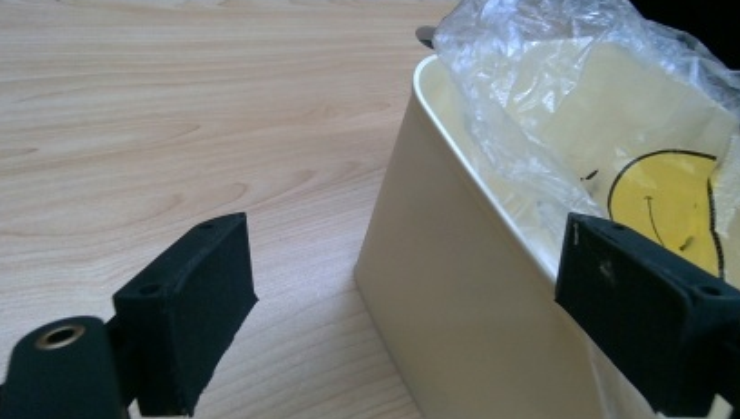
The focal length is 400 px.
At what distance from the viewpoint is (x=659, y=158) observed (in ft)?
0.649

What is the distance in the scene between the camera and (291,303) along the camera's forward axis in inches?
9.09

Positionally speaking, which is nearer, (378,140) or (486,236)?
(486,236)

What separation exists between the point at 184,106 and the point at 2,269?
0.508 ft

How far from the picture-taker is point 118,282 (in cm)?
21.3

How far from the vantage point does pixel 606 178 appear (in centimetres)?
21.5

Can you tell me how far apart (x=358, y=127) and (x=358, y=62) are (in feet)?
0.302

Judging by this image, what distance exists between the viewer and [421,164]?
0.498ft

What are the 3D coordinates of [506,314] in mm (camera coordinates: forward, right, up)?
(128, 44, -34)

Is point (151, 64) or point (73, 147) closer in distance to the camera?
point (73, 147)

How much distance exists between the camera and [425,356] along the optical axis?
19.3cm

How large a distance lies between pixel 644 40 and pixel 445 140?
0.421 feet

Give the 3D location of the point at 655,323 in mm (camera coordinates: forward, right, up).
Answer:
(65, 48, -19)

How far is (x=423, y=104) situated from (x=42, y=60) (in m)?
0.314

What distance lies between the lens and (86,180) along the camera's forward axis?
0.243 m

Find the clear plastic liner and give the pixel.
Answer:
(583, 113)

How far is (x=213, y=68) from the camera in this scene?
33.1 centimetres

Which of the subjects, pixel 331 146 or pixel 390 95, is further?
pixel 390 95
